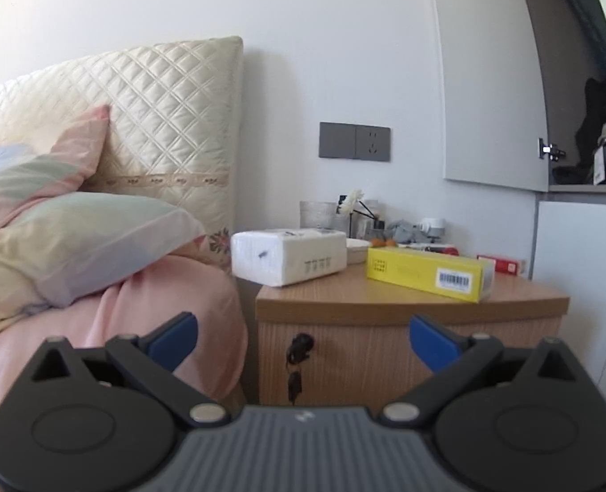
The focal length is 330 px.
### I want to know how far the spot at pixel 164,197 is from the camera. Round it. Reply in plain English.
Estimated at 61 cm.

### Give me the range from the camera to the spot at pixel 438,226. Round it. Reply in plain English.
It's roughly 71 cm from the lens.

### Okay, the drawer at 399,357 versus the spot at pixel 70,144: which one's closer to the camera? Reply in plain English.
The drawer at 399,357 is closer.

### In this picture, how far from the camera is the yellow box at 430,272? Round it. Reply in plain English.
Looks like 36 cm.

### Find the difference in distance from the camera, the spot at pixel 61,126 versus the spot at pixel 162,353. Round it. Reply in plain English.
About 43 cm further away.

